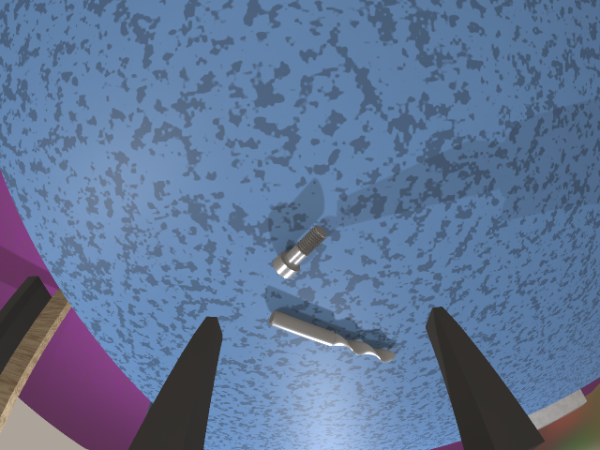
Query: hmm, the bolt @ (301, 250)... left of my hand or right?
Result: The answer is left.
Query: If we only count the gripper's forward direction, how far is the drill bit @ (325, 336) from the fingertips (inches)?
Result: About 2.2 inches along the axis.
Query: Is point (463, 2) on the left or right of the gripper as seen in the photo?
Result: Right, that's it.
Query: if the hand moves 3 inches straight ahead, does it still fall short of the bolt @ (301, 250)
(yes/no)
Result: No.
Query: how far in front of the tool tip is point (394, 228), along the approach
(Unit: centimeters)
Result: 6.7 centimeters ahead.
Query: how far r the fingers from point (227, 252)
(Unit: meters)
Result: Around 0.089 meters to point (227, 252).
